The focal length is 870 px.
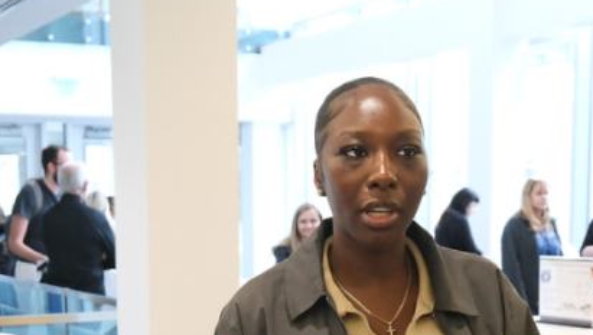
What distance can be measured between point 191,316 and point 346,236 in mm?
2807

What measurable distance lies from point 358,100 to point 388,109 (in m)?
0.06

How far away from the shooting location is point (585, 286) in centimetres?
371

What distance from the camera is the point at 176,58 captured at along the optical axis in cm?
433

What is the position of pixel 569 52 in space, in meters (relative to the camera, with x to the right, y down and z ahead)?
(3.22, -1.36, 10.08)

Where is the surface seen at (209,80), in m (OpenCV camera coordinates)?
(-0.42, -0.43, 4.39)

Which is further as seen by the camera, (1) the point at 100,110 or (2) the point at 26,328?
(1) the point at 100,110

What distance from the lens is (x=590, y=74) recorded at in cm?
967

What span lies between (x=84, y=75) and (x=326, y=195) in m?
13.7

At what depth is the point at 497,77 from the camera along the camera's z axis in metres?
10.4

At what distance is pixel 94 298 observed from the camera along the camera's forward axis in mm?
4815

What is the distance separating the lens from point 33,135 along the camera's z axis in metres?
15.0

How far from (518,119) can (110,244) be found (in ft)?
20.6

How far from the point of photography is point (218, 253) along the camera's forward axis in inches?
170

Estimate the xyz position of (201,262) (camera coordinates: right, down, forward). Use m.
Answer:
(-0.46, 0.46, 4.30)

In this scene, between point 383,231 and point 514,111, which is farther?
point 514,111

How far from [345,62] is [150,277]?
393 inches

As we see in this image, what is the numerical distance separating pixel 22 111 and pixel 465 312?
13808 millimetres

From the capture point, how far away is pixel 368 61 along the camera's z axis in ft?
43.9

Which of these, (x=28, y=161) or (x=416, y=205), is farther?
(x=28, y=161)

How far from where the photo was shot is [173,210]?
4.27 m

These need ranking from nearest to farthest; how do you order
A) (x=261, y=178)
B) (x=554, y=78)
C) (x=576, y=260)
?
(x=576, y=260) < (x=554, y=78) < (x=261, y=178)

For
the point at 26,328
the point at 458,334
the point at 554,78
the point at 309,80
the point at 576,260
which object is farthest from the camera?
the point at 309,80
